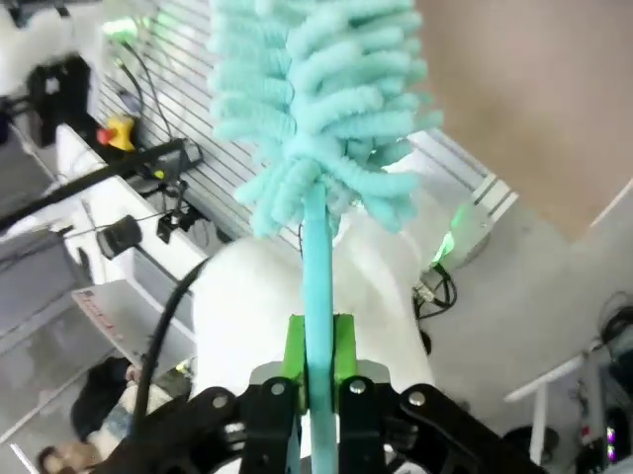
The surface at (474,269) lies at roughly 129.4 centimeters from the camera.
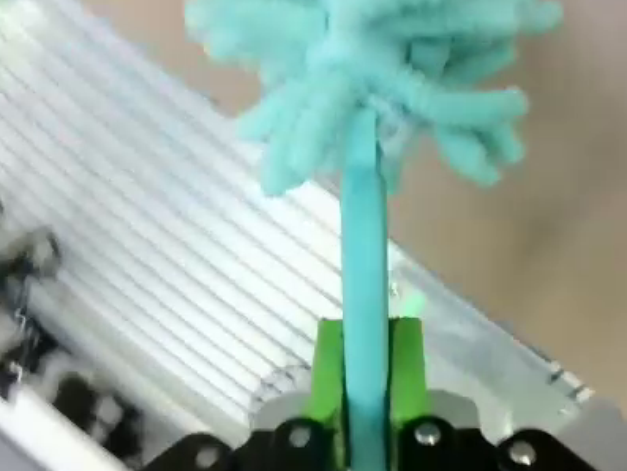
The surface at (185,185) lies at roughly 55.2 centimeters from the camera.
